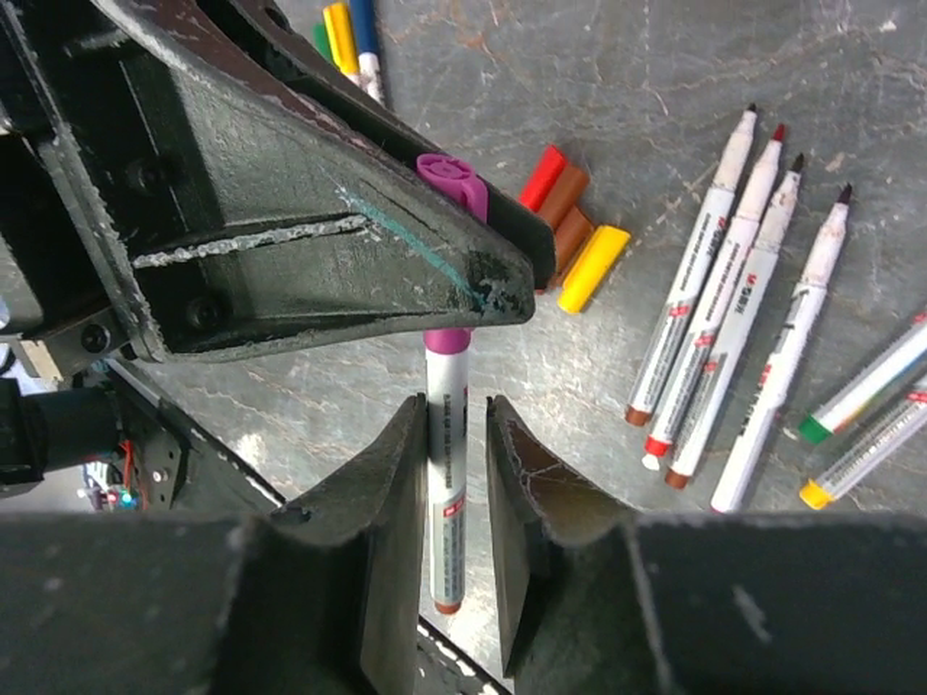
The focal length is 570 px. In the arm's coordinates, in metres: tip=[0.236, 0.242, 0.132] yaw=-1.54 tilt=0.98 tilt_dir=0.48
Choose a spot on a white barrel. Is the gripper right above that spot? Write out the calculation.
White barrel: pixel (446, 493)
Spot straight below the gripper: (606, 377)
Gap right in the image ~ 0.000 m
Gap up in the image ~ -0.020 m
Image right, in the arm's axes = (cos(yaw), sin(yaw)) = (cos(-1.54), sin(-1.54)) = (0.031, -1.000)
Image up, in the arm's axes = (-sin(yaw), cos(yaw)) = (1.000, 0.031)
Move = gap right * image right + gap up * image up = 0.000 * (0.031, -1.000) + (-0.020) * (1.000, 0.031) = (-0.020, -0.001) m
New position = tip + move = (0.236, 0.242) + (-0.020, -0.001) = (0.216, 0.241) m
Length of the move = sqrt((-0.020)**2 + (-0.001)**2) = 0.02002 m
Lined up (within 0.02 m)? 0.02002 >= 0.02, so no
